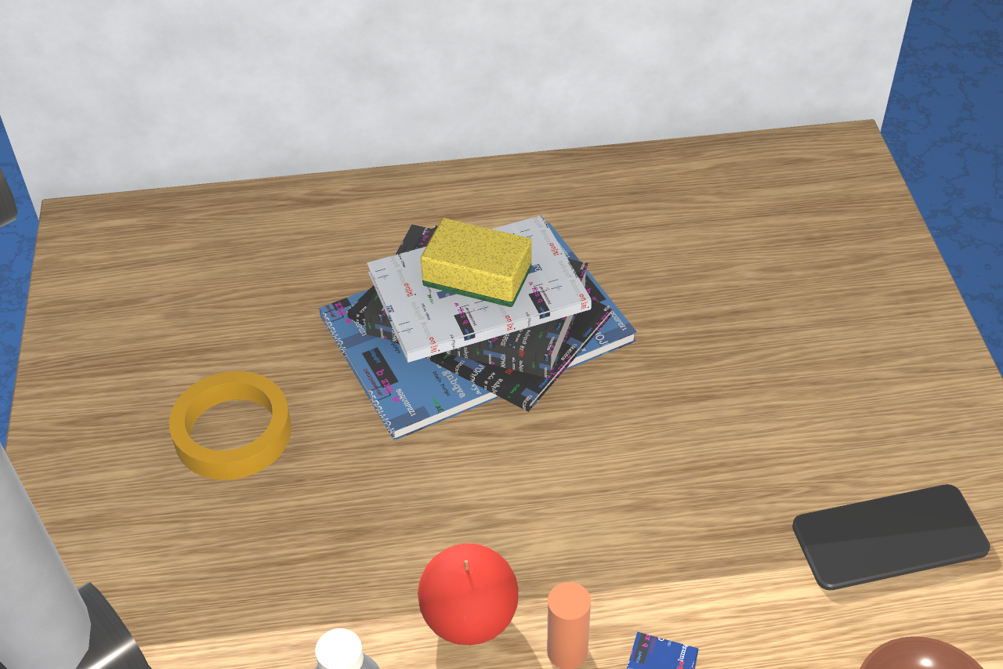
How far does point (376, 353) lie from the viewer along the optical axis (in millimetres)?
1240

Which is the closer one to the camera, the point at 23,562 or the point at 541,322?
the point at 23,562

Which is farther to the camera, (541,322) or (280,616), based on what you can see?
(541,322)

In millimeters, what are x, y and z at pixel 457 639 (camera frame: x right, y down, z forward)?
(-33, 229, 1019)

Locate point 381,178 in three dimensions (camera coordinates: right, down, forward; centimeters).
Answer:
(-12.6, -16.4, 142.3)

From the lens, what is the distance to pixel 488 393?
47.66 inches

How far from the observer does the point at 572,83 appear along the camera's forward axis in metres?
1.39

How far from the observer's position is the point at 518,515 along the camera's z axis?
1.13m

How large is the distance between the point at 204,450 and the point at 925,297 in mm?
686

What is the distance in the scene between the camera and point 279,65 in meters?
1.33

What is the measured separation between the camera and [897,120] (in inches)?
113.72

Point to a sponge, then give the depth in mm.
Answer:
[476, 262], 1191 mm

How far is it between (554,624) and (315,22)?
63.0 cm

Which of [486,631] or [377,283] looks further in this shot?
[377,283]

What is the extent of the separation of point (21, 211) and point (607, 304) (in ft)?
5.99

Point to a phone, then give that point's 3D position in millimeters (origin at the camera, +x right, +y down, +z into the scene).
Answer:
(889, 537), at (316, 165, 1103)

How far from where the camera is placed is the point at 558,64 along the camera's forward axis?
136.8 centimetres

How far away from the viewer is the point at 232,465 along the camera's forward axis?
1150 millimetres

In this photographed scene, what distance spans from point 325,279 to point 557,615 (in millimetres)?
476
